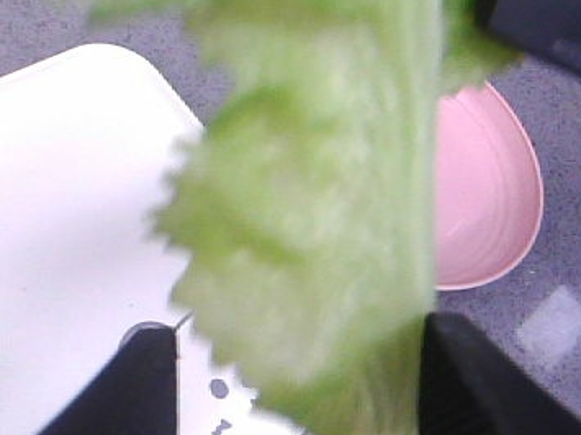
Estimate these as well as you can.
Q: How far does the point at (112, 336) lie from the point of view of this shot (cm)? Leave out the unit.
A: 40.2
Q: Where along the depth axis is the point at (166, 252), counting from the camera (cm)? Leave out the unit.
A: 43.3
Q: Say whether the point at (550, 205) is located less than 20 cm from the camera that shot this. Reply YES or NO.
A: NO.
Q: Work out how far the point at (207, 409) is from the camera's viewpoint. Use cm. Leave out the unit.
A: 40.4
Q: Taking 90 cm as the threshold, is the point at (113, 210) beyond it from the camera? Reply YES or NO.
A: NO.
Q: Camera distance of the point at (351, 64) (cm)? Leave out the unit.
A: 11.1
